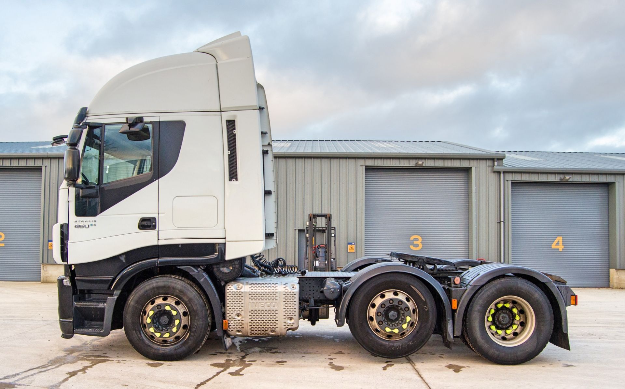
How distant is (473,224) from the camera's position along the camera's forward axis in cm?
1537

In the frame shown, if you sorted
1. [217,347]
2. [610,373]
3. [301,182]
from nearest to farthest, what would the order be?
1. [610,373]
2. [217,347]
3. [301,182]

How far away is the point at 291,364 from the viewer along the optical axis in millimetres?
5191

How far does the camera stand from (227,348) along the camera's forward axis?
5270mm

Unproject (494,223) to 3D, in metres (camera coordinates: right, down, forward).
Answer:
(6.76, 1.07, 15.40)

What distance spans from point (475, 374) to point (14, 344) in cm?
644

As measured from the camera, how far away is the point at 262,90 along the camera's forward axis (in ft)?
19.8

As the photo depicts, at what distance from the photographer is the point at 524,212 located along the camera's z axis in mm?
15930

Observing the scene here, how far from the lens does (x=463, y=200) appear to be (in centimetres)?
1579

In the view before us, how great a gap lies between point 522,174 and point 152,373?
1474cm

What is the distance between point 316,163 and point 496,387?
1135cm

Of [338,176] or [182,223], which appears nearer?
[182,223]

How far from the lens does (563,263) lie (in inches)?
631

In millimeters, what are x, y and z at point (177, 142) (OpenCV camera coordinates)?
(-1687, -653, 5211)

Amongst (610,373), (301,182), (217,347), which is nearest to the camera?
(610,373)

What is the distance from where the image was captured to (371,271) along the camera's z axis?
526 cm

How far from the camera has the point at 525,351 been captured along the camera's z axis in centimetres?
517

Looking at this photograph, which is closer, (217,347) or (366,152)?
(217,347)

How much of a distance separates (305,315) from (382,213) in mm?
10526

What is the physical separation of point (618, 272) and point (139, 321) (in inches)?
685

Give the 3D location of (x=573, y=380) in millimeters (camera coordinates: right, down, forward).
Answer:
(2956, 2102, 4711)

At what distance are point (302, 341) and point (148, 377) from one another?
2505 millimetres
